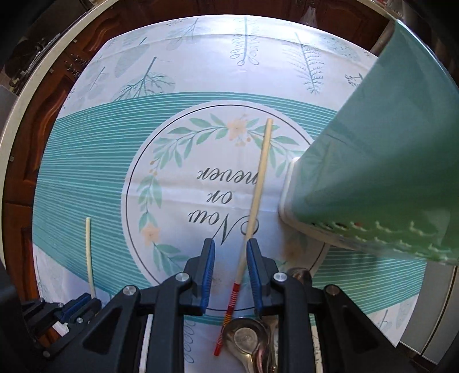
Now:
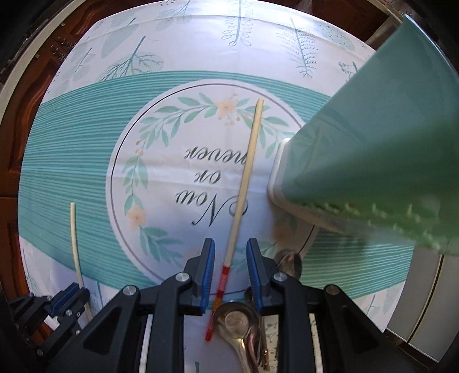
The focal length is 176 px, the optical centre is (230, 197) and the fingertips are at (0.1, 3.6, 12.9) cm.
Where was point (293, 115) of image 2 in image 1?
[302, 133]
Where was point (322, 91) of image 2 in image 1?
[329, 107]
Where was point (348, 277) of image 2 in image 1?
[360, 293]
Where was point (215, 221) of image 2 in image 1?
[227, 240]
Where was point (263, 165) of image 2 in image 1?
[273, 185]
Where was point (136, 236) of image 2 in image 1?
[150, 252]
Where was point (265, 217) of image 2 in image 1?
[276, 236]
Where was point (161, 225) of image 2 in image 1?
[174, 242]
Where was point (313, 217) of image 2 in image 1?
[323, 236]
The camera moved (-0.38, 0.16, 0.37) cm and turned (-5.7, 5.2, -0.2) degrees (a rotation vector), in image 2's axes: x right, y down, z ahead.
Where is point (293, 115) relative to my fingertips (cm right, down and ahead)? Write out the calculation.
In image 1: (302, 133)
Lens distortion: too large to triangulate
Estimated depth ≈ 14.4 cm
Right of the camera ≈ 5.9 cm
Down from the camera ≈ -7.7 cm
From the fingertips = (right, down, depth) − fingertips = (5.9, -7.7, 14.4) − (0.1, 3.6, 12.9) = (5.8, -11.3, 1.5) cm
Between the fingers? no
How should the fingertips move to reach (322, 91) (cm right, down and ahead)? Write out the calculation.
In image 1: (329, 107)
Lens distortion: too large to triangulate
Estimated depth ≈ 14.8 cm
Right of the camera ≈ 10.1 cm
Down from the camera ≈ -11.6 cm
From the fingertips = (right, down, depth) − fingertips = (10.1, -11.6, 14.8) − (0.1, 3.6, 12.9) = (10.0, -15.2, 1.9) cm
Between the fingers? no
